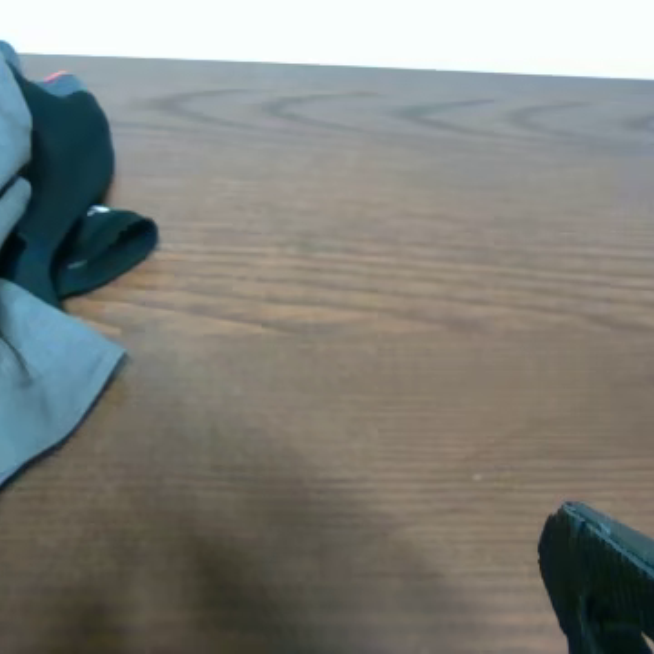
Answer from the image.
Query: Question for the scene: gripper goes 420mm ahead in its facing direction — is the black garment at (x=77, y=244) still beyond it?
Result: no
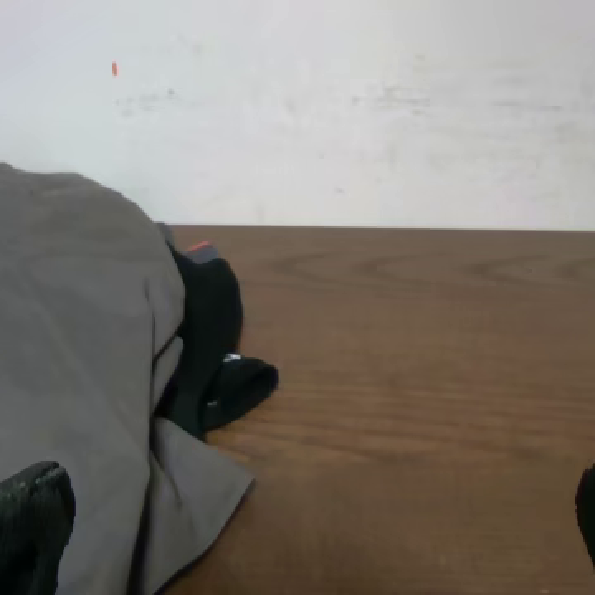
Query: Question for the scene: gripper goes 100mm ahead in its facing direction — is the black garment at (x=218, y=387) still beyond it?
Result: yes
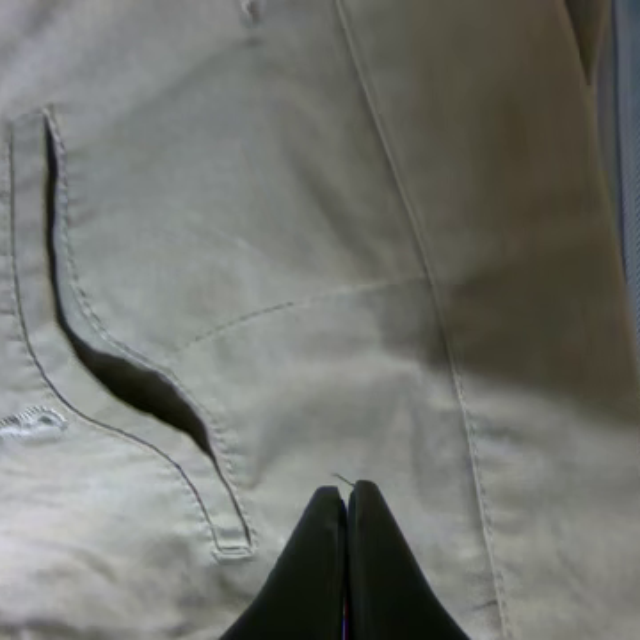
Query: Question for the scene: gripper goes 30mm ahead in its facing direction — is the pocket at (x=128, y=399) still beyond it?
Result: yes
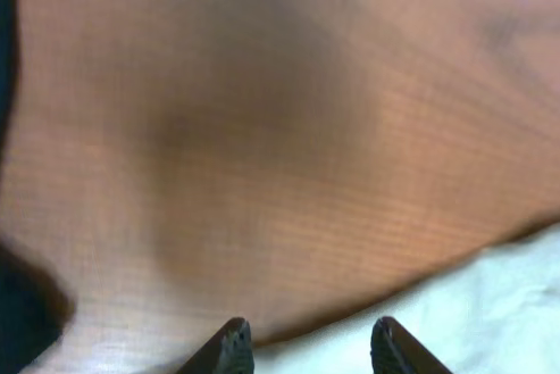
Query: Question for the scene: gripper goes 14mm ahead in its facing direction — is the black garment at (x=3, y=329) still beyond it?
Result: yes
